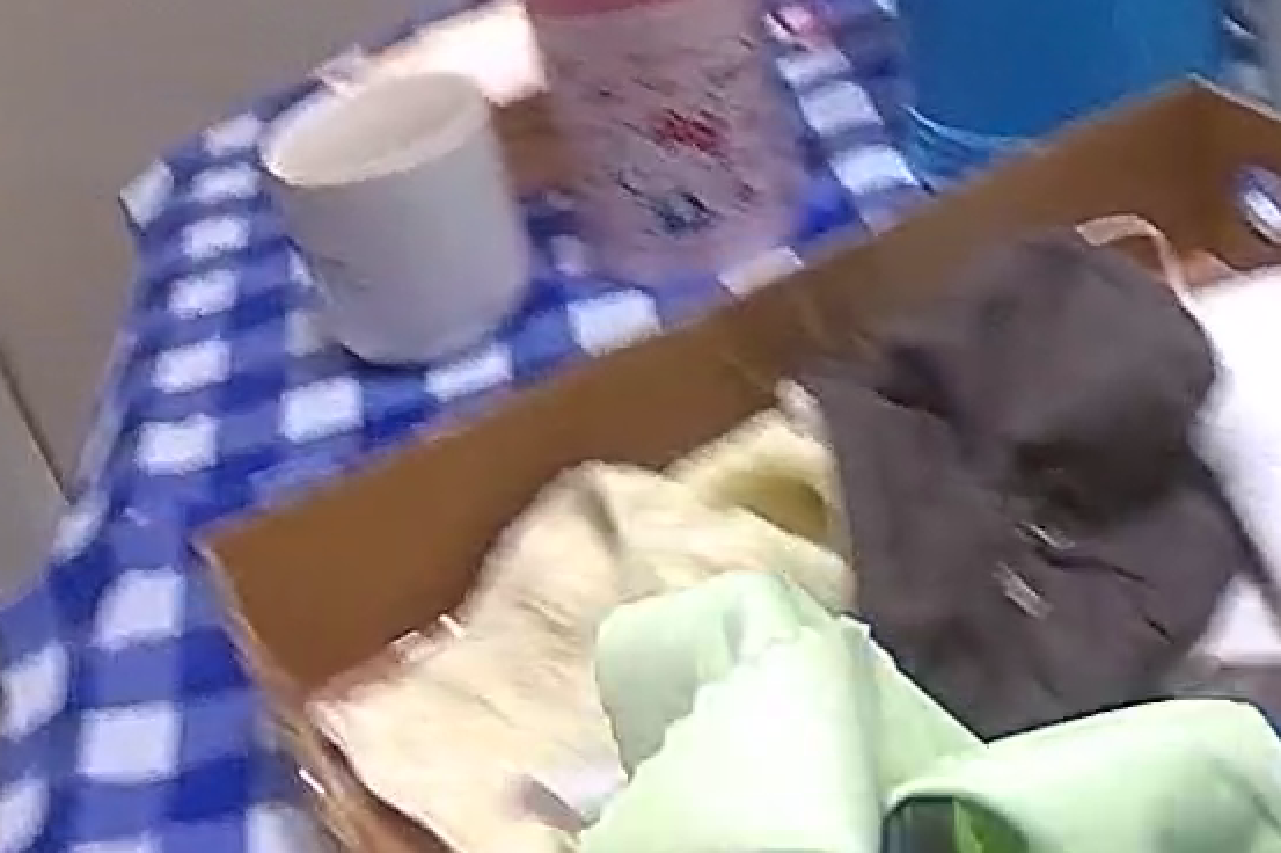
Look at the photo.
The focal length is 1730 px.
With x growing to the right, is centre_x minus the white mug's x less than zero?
No.
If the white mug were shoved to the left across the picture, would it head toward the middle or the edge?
The edge.
